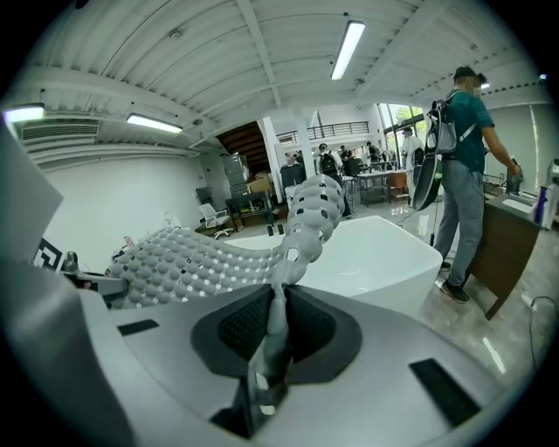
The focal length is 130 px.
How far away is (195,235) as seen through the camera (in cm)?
32.4

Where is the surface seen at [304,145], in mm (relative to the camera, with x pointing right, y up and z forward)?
(547, 1659, 2670)

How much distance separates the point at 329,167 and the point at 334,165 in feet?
0.272

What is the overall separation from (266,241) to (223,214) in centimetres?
255.2

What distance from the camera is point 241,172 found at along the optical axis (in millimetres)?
3263

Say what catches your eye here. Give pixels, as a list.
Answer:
- mat [209,257]

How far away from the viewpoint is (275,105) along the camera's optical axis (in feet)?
7.745

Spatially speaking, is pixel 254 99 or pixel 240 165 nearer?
pixel 254 99

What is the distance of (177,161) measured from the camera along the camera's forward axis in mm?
3118

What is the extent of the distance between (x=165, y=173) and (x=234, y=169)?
1921 mm

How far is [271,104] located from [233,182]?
2156mm

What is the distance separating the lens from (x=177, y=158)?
3.103 meters

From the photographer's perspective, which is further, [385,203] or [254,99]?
[385,203]

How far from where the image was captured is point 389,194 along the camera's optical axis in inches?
103.79

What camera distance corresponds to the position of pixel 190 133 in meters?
2.548

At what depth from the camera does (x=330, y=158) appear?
2.107m

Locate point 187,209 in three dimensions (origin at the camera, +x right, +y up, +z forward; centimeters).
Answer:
(-272.9, 28.8, 340.3)
